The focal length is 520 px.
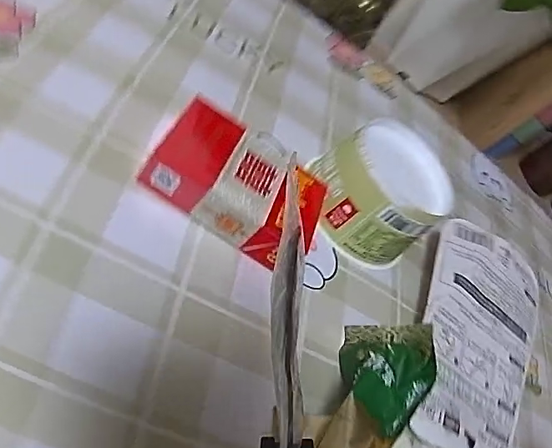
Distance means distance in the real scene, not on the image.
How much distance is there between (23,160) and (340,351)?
18.0cm

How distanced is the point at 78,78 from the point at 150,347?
154mm

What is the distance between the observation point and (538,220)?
55.6 centimetres

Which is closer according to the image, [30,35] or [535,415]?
[30,35]

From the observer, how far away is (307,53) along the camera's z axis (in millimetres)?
418

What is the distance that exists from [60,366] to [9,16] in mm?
208

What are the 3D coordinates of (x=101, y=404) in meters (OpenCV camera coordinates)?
(-0.067, 0.066, 0.177)

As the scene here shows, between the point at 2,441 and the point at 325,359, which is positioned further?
the point at 325,359

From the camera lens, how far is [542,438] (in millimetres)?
339

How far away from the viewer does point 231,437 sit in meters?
0.200

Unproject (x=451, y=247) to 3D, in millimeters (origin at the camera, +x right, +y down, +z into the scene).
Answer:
(118, 13, 335)

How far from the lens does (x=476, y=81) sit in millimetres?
579

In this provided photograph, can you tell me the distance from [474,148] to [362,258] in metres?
0.299

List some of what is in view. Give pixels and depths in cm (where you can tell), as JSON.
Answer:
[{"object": "printed paper slip", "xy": [483, 341], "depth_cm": 31.3}, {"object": "green crumpled packet", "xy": [387, 376], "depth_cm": 22.0}, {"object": "thin flat wrapper", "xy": [289, 299]}, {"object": "pale green tub", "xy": [382, 195], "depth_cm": 27.8}]

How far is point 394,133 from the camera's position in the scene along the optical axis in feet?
1.036

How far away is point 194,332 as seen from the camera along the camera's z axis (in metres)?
0.218

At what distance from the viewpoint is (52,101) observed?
240mm

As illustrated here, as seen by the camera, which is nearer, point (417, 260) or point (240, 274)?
point (240, 274)
